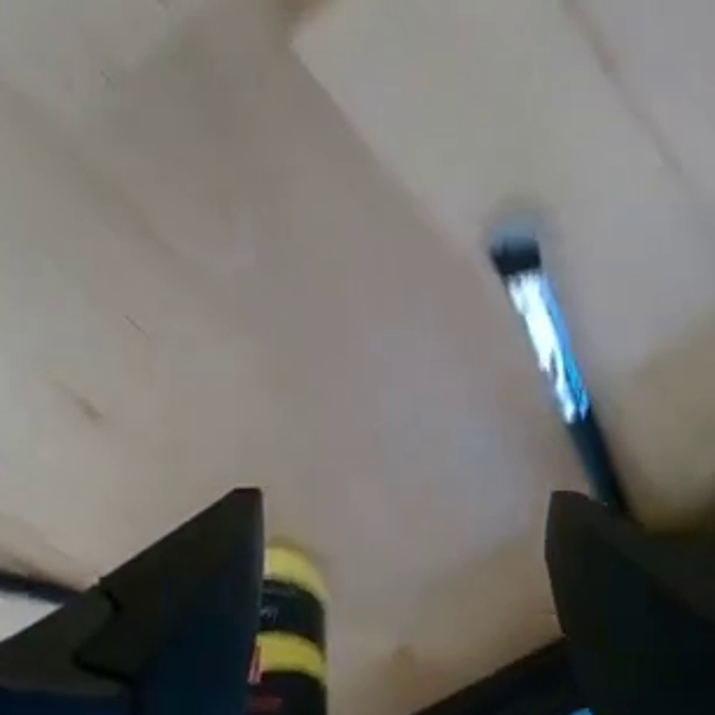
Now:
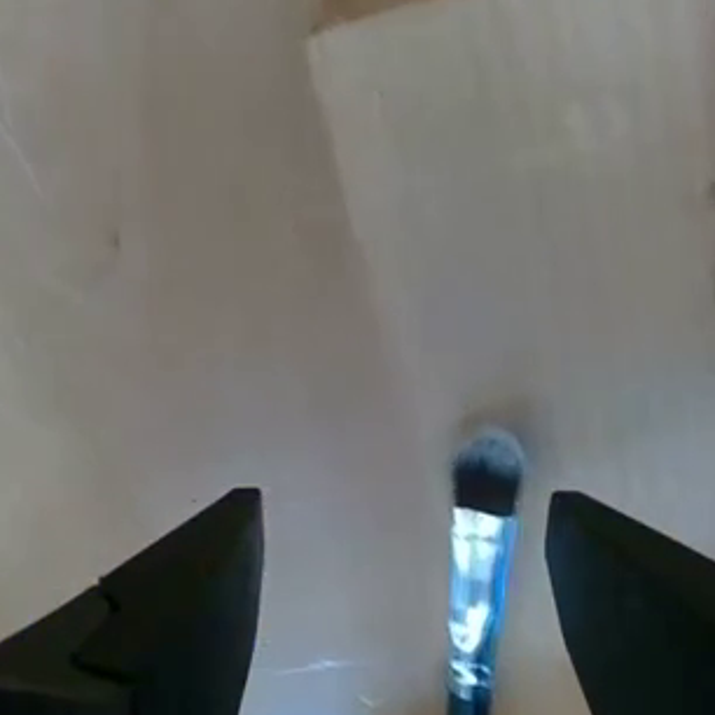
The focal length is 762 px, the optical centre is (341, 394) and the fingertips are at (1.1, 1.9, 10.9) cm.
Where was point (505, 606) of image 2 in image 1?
[569, 333]
